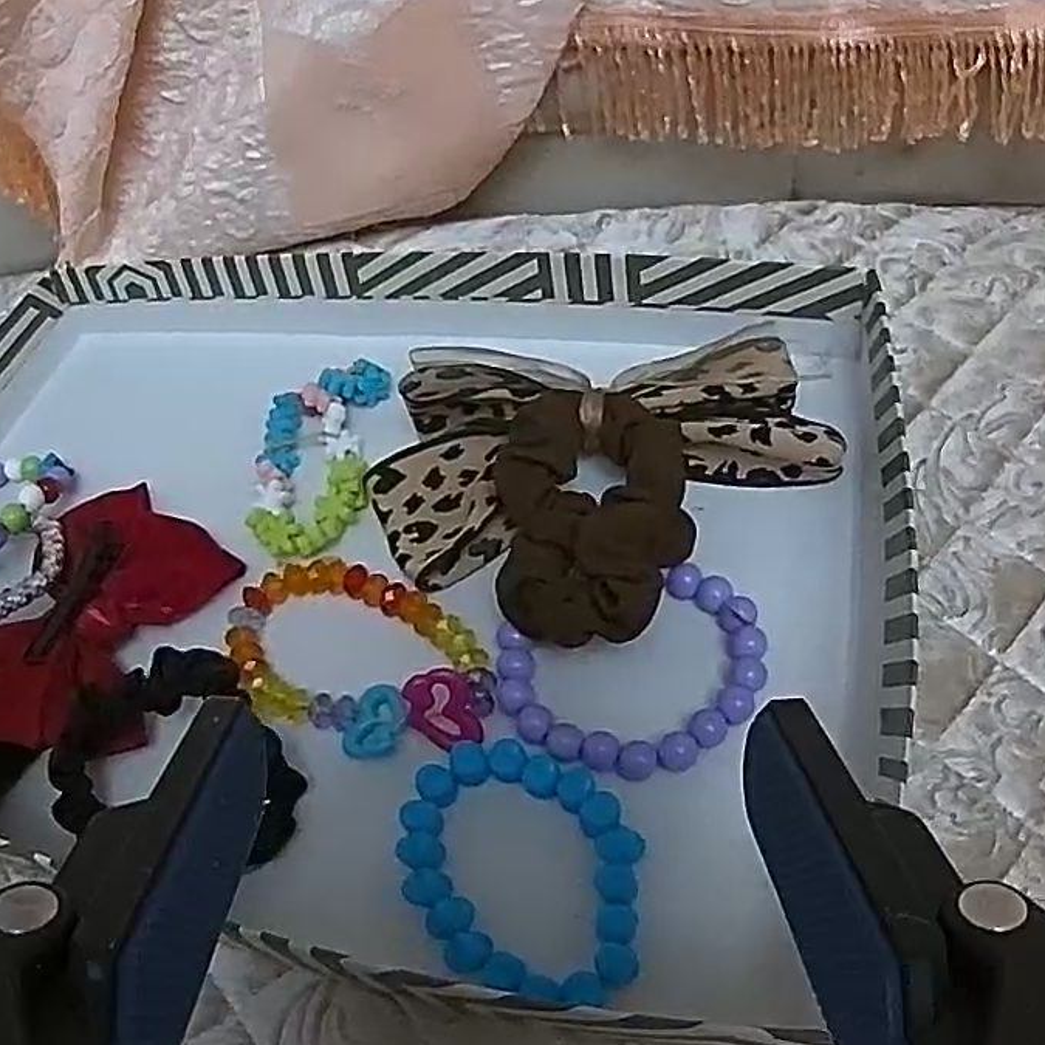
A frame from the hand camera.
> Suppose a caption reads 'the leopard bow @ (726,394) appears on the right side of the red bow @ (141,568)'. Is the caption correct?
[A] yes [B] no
A
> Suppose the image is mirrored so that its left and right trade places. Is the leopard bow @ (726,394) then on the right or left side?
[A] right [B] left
B
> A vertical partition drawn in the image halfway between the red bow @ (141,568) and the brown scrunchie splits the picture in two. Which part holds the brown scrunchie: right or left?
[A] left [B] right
B
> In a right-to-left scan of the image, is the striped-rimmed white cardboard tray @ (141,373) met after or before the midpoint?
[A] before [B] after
B
